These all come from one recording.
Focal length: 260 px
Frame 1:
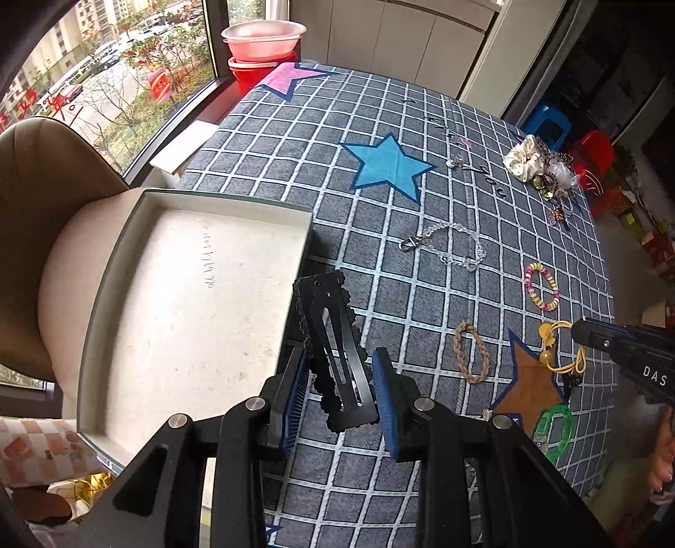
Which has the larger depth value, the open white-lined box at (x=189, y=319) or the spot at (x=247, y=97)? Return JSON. {"answer": "spot at (x=247, y=97)"}
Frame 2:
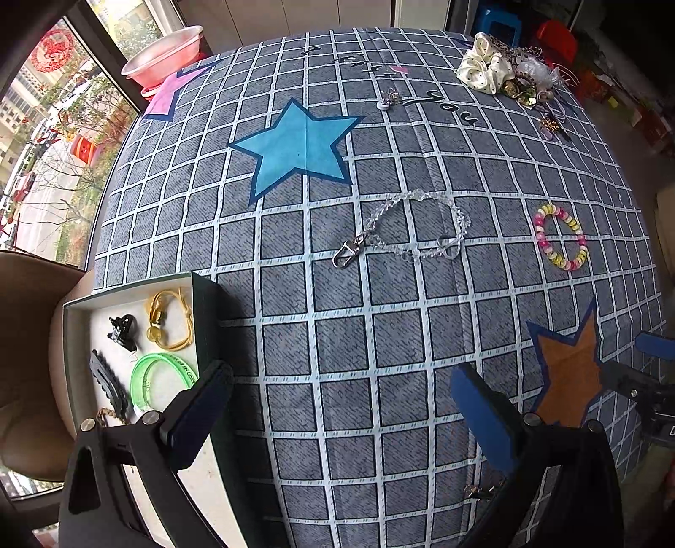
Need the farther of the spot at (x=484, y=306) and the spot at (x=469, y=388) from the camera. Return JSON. {"answer": "spot at (x=484, y=306)"}
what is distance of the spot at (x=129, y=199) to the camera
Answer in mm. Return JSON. {"answer_mm": 221}
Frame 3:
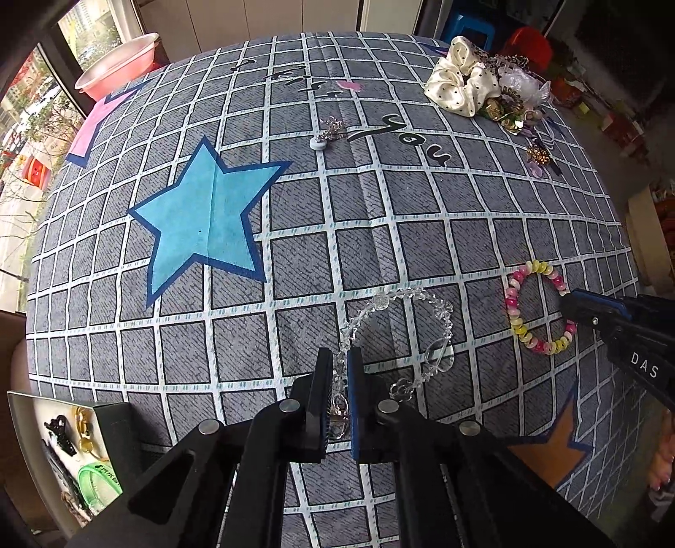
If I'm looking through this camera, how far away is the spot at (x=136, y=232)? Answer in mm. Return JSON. {"answer_mm": 150}
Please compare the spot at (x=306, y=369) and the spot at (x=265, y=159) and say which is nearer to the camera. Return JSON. {"answer": "spot at (x=306, y=369)"}
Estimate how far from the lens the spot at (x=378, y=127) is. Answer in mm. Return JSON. {"answer_mm": 180}
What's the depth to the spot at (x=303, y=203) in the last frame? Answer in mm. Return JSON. {"answer_mm": 161}
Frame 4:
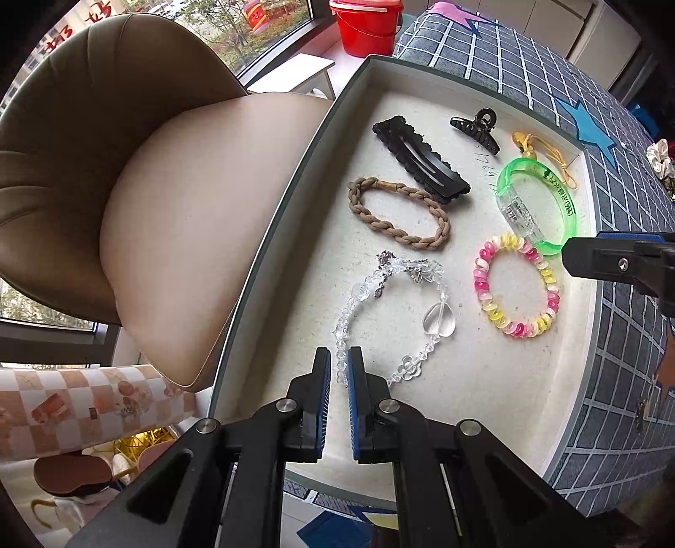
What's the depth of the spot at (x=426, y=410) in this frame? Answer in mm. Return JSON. {"answer_mm": 136}
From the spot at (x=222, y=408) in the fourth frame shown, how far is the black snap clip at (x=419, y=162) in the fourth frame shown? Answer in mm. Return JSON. {"answer_mm": 194}
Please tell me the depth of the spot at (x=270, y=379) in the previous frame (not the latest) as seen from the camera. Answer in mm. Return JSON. {"answer_mm": 135}
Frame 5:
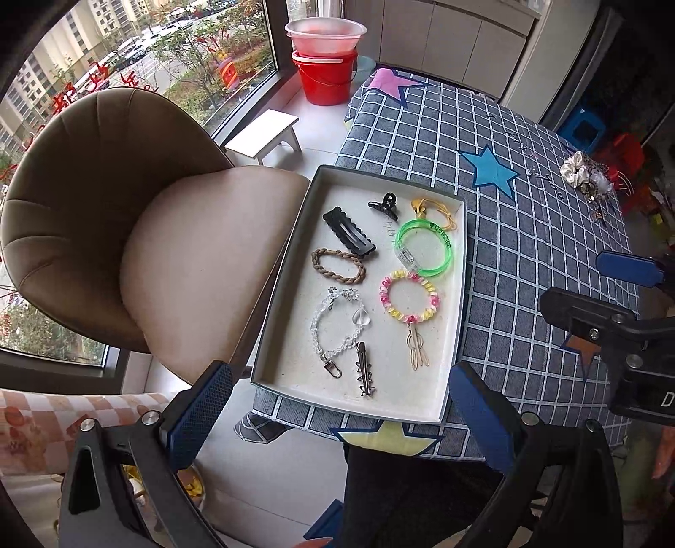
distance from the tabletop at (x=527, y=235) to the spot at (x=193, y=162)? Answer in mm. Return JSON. {"answer_mm": 713}
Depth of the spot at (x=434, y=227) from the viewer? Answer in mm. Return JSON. {"answer_mm": 329}
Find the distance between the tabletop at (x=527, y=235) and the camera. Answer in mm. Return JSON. {"answer_mm": 343}
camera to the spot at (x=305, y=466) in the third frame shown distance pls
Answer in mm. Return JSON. {"answer_mm": 124}
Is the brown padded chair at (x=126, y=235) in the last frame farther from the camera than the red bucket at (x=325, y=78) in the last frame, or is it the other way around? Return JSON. {"answer": "red bucket"}
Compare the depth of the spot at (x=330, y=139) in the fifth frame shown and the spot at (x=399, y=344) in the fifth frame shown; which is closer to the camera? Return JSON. {"answer": "spot at (x=399, y=344) in the fifth frame shown"}
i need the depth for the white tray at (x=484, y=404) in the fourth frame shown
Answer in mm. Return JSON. {"answer_mm": 134}
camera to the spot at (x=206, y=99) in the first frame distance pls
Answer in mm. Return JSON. {"answer_mm": 910}
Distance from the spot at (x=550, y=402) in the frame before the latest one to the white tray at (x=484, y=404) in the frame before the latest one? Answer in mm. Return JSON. {"answer_mm": 61}
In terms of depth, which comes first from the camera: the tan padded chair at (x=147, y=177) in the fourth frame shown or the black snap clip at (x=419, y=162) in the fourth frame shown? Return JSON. {"answer": "black snap clip"}
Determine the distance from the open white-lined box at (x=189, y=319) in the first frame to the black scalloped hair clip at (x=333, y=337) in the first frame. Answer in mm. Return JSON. {"answer_mm": 170}
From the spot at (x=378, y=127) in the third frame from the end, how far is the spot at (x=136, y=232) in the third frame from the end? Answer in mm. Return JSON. {"answer_mm": 207}
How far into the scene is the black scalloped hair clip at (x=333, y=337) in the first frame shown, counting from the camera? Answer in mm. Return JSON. {"answer_mm": 126}
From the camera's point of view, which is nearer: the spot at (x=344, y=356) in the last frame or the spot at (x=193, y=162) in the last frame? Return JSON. {"answer": "spot at (x=344, y=356) in the last frame"}
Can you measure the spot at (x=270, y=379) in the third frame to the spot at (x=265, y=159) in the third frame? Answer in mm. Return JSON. {"answer_mm": 148}
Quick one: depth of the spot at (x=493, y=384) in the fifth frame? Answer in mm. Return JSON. {"answer_mm": 281}
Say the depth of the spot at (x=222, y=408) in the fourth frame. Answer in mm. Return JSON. {"answer_mm": 122}
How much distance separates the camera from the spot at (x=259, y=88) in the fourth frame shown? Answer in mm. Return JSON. {"answer_mm": 669}
